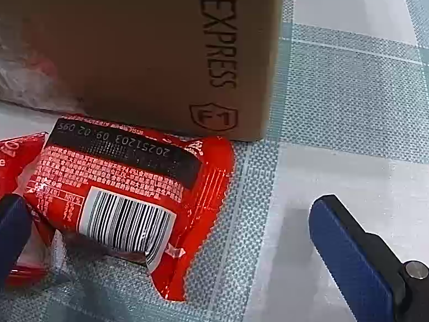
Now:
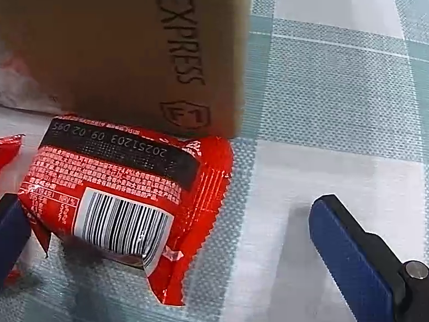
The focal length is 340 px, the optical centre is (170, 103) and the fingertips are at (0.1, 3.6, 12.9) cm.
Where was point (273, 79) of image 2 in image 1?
[293, 83]
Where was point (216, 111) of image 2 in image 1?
[244, 114]
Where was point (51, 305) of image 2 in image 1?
[69, 304]
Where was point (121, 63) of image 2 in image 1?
[155, 66]
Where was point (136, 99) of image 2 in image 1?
[164, 101]
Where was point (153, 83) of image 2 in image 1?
[185, 85]
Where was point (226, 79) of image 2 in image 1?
[258, 83]
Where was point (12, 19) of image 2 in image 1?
[45, 19]
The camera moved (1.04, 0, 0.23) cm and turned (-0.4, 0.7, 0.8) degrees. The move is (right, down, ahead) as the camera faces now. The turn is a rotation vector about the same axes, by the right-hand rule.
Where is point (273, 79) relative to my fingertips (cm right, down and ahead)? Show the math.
Same point in image 1: (293, 83)
Lens distortion: too large to triangulate
Depth by eye: about 17.7 cm
Right of the camera: about 5.6 cm
Down from the camera: about -1.3 cm
From the fingertips = (right, down, depth) - fingertips = (5.6, -1.3, 17.7) - (0.1, 3.6, 12.9) = (5.5, -4.9, 4.8) cm
Would the fingertips close on that exact spot? no
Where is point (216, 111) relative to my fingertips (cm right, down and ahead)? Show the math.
Same point in image 1: (244, 114)
Lens distortion: too large to triangulate
Depth by eye: about 13.5 cm
Right of the camera = (x - centre x) * depth / focal length = (216 - 170) * 13.5 / 340 = 1.8 cm
Down from the camera = (y - centre y) * depth / focal length = (111 - 103) * 13.5 / 340 = 0.3 cm
From the fingertips = (right, down, depth) - fingertips = (1.8, 0.3, 13.5) - (0.1, 3.6, 12.9) = (1.7, -3.3, 0.6) cm
Would the fingertips close on that exact spot? no
